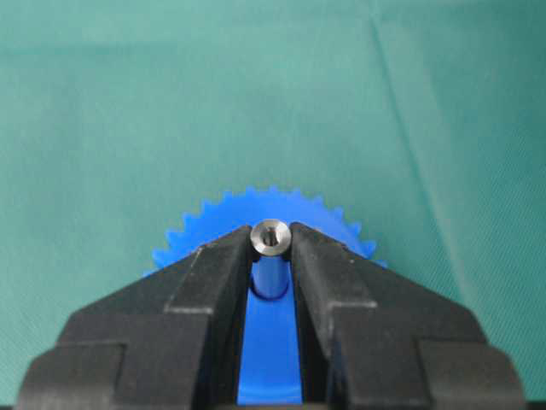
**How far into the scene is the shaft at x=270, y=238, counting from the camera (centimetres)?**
~15.7 centimetres

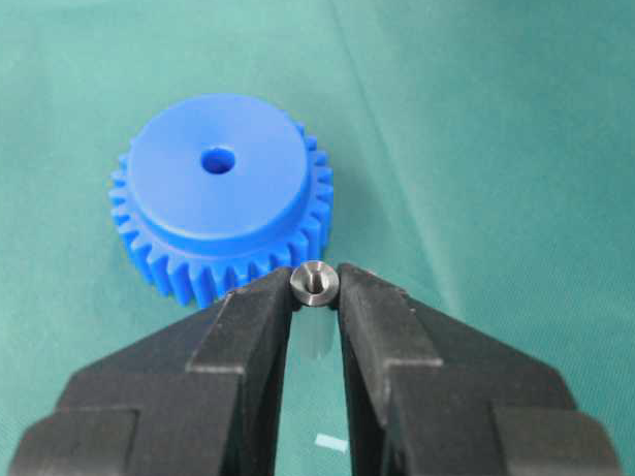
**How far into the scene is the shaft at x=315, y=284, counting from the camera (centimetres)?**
~15.7 centimetres

